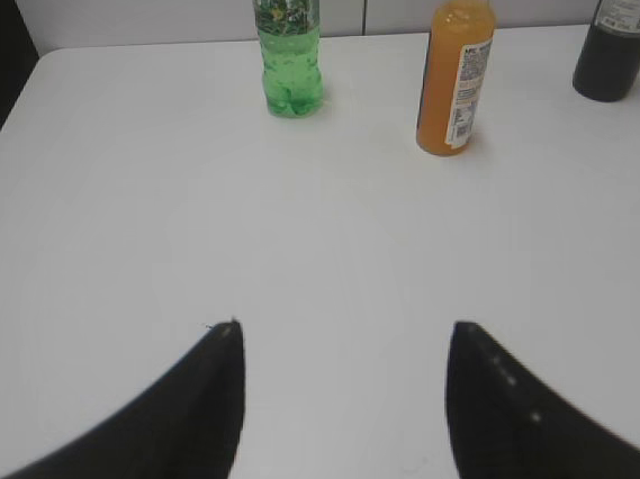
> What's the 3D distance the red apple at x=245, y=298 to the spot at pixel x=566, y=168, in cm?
I can't find the red apple in this picture.
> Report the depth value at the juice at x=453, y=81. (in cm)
The distance from the camera to the juice at x=453, y=81 is 45.1 centimeters.
